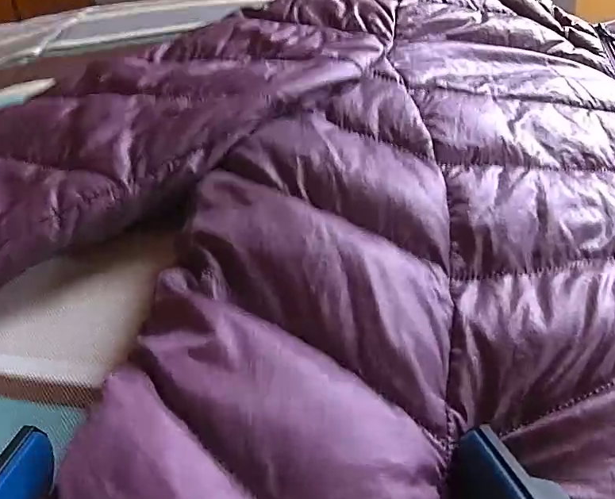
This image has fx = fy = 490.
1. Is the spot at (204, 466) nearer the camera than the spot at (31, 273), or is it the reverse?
The spot at (204, 466).
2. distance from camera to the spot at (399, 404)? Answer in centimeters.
Around 10.4cm.
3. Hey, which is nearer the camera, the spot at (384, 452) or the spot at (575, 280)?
The spot at (384, 452).
